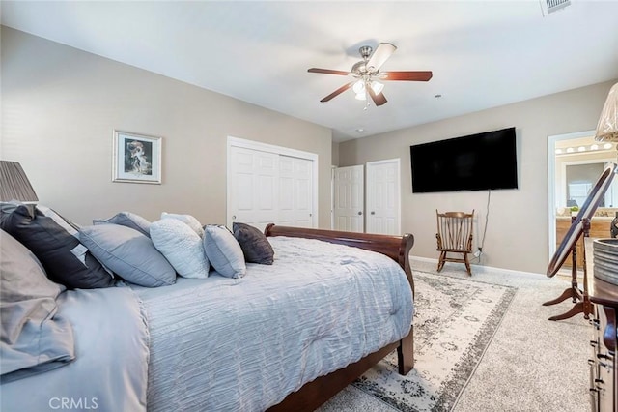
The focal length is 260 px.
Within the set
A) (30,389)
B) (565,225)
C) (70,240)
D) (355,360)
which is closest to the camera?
(30,389)

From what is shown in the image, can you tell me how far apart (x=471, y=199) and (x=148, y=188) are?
494 centimetres

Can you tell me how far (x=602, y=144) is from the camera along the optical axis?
4598mm

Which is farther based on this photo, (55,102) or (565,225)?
(565,225)

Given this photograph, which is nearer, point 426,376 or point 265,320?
point 265,320

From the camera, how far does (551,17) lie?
7.41ft

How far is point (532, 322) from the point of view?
94.0 inches

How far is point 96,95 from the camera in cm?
276

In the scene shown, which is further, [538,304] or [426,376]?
[538,304]

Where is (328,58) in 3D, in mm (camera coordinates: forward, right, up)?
(2885, 218, 1620)

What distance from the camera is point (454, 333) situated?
2215 mm

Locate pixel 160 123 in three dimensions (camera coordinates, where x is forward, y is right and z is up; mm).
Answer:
(3189, -1803, 1004)

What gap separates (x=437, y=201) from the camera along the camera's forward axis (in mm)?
4930

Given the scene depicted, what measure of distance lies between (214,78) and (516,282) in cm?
488

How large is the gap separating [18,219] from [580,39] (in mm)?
4338

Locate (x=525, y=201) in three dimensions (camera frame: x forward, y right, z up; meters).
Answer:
(4.02, 3.32, 0.07)

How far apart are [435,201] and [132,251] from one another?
497cm

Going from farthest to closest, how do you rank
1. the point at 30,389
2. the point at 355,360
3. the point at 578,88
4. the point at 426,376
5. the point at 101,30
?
the point at 578,88 > the point at 101,30 > the point at 426,376 > the point at 355,360 > the point at 30,389

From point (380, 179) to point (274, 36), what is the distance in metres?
3.88

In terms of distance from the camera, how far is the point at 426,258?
509cm

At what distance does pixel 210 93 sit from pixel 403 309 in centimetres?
355

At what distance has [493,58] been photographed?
2873 millimetres

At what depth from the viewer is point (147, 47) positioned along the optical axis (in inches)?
106
